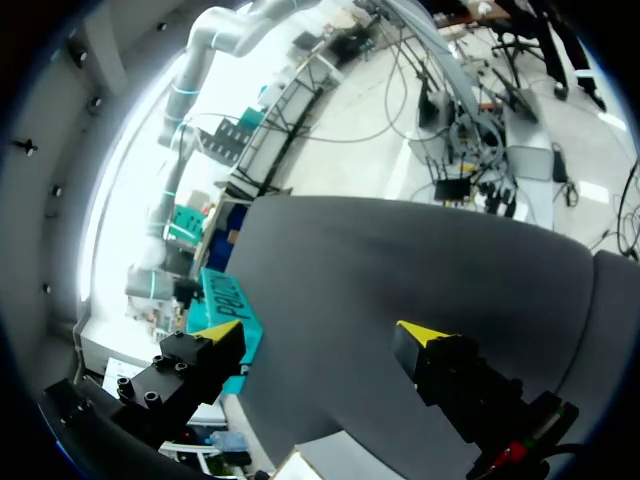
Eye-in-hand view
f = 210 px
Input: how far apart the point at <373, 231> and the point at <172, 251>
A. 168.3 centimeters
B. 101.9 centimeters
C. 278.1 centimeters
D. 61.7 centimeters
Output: C
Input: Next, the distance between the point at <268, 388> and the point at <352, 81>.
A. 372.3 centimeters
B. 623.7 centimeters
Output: A
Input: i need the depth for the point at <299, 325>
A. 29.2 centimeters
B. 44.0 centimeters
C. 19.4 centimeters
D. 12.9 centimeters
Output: B
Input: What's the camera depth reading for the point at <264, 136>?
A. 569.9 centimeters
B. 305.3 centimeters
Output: B
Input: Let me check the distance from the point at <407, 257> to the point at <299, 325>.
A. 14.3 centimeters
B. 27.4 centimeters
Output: B
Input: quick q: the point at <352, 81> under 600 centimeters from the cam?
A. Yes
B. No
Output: A
